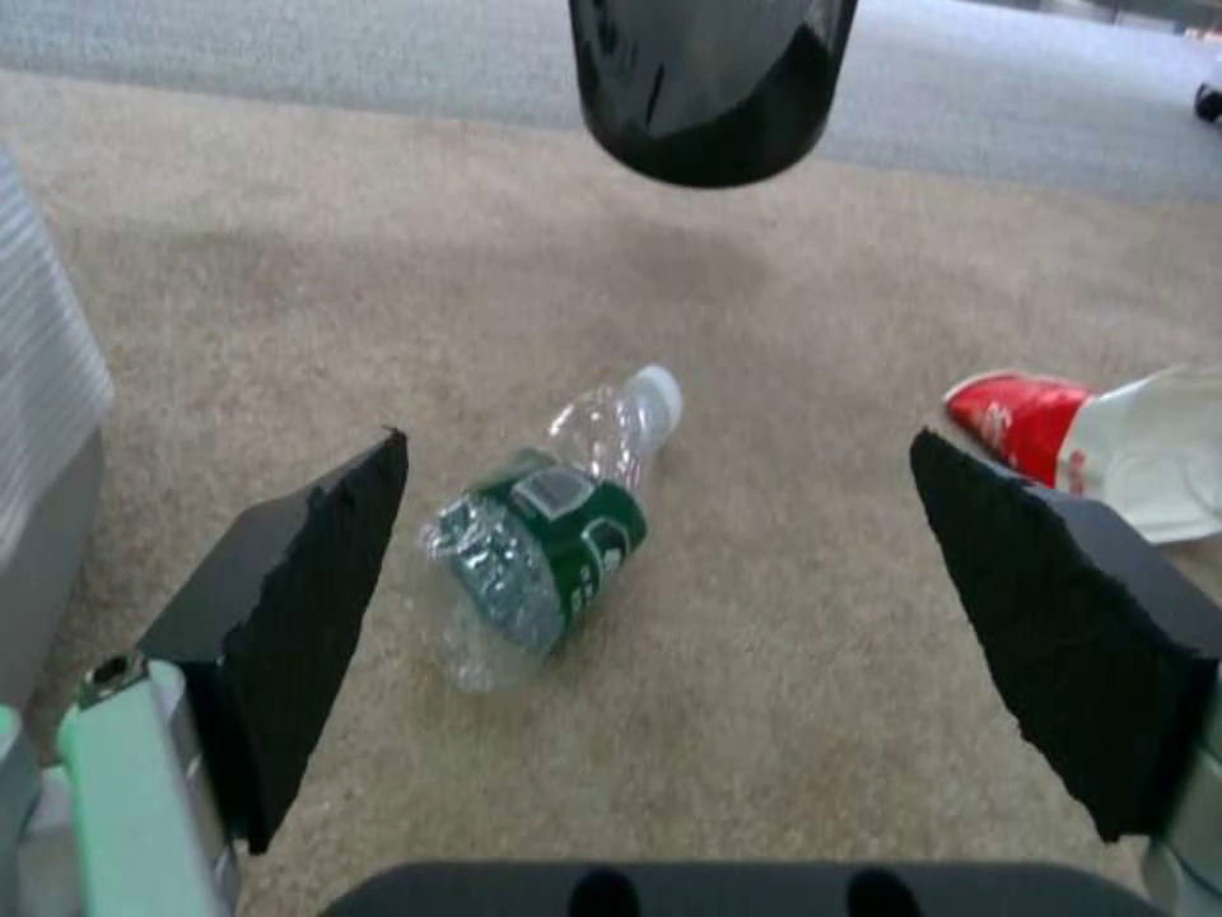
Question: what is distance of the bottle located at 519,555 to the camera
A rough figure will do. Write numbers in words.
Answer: Twenty-four centimetres.

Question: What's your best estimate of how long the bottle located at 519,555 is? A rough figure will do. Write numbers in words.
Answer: Thirteen centimetres.

